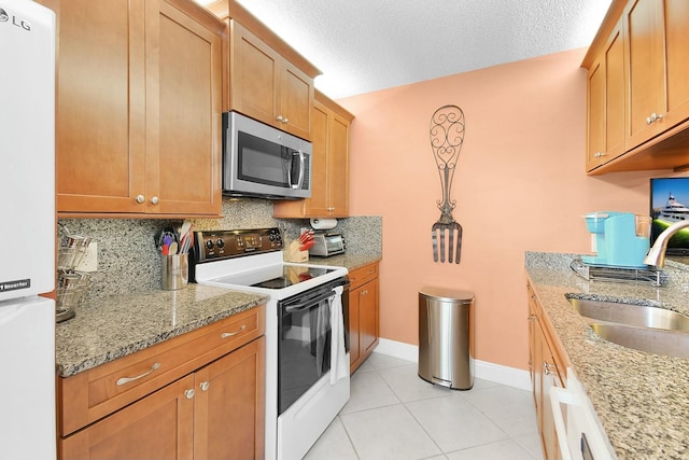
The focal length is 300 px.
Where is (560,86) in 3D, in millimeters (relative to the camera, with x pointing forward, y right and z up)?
(2205, 1583, 1050)

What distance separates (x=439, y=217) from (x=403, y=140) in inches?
31.2

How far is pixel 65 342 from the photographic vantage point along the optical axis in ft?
2.89

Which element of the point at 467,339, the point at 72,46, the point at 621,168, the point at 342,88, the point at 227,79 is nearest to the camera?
the point at 72,46

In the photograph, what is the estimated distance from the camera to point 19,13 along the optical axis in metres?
0.56

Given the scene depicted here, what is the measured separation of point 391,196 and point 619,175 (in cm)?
164

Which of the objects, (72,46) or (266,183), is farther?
(266,183)

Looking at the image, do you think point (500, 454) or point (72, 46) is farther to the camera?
point (500, 454)

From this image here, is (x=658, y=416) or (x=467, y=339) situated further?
(x=467, y=339)

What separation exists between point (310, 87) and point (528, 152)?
1.73m

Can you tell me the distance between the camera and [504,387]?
235 cm

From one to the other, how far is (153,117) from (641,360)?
6.05 feet

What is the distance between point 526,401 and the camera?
2.17 metres

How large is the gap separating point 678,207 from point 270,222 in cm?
269

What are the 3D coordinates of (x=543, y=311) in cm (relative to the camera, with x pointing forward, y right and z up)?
(135, 89, -37)

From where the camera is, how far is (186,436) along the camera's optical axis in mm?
1062

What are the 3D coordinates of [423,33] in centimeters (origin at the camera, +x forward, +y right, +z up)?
(201, 53, 131)

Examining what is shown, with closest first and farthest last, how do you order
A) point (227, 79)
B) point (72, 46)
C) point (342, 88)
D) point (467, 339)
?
point (72, 46)
point (227, 79)
point (467, 339)
point (342, 88)

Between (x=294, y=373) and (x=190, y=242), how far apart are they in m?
0.87

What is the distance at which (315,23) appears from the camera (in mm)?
1896

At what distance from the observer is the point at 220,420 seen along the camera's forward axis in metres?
1.18

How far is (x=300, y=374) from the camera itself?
5.14 feet

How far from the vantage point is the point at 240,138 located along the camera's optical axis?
1.62 metres
